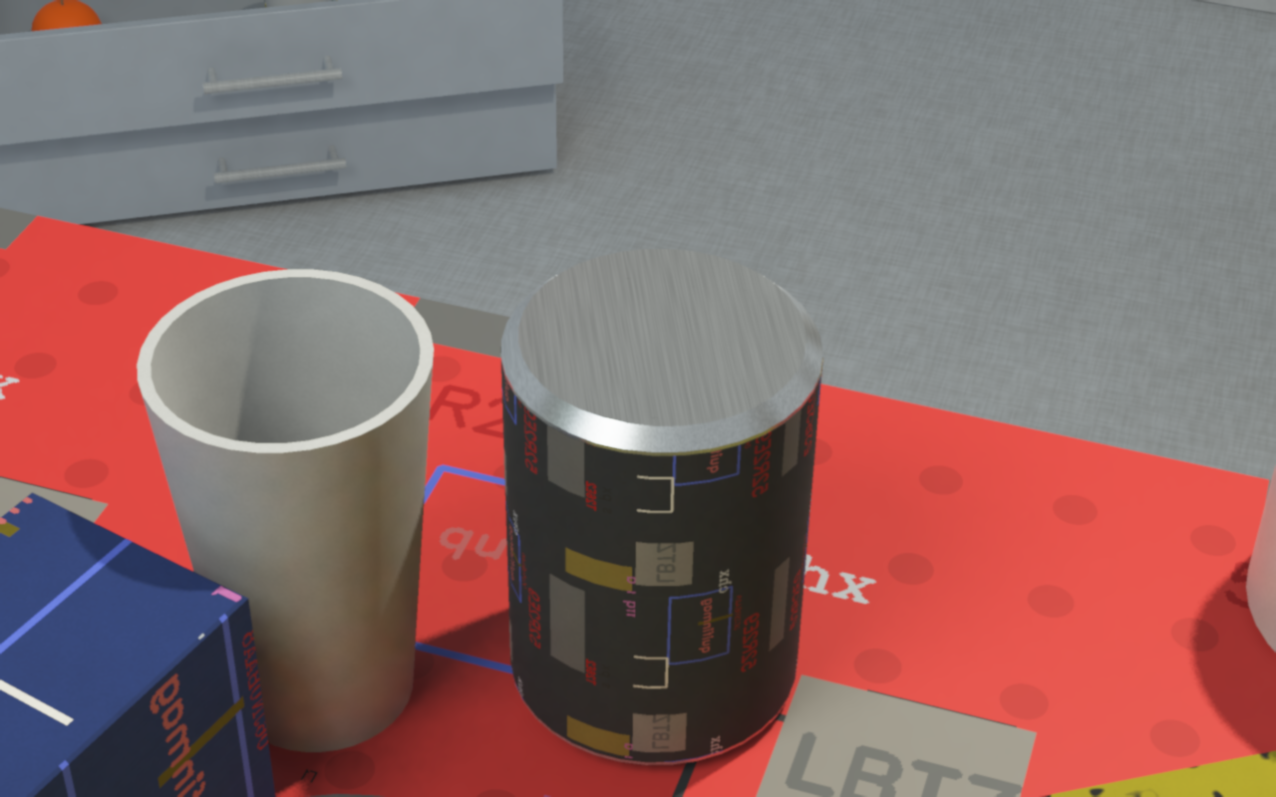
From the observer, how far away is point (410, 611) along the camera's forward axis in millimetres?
549

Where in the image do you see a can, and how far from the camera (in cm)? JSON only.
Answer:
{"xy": [658, 501], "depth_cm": 49.7}

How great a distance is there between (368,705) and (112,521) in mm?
114

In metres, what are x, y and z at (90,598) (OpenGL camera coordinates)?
(-0.120, -0.044, -0.492)

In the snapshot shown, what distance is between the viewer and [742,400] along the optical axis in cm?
49.5

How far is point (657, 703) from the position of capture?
53.8 centimetres

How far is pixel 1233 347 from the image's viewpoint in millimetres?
2168

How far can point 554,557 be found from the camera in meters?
0.520

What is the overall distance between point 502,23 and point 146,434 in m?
1.591

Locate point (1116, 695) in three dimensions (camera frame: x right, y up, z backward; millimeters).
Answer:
(123, -77, -578)

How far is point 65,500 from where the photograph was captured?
2.066ft

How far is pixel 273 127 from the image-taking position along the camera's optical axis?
88.86 inches

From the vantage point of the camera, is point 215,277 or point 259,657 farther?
point 215,277

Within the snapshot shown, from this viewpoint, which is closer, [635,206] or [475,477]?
[475,477]

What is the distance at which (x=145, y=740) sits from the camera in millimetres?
478

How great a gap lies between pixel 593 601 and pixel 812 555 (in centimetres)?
11.2

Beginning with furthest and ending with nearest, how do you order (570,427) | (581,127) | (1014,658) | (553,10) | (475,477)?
(581,127) > (553,10) > (475,477) > (1014,658) > (570,427)

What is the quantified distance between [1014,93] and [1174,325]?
436mm
